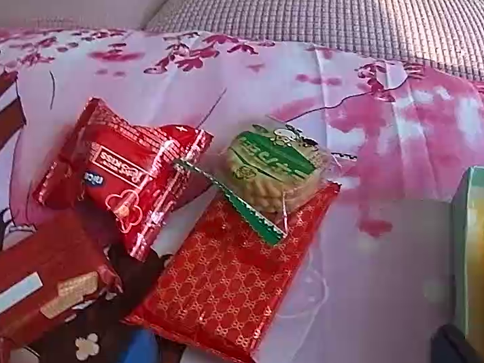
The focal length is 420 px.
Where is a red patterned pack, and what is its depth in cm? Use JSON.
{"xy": [217, 297], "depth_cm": 17.6}
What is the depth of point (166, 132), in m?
0.206
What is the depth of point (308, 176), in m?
0.200
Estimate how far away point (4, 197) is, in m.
0.205
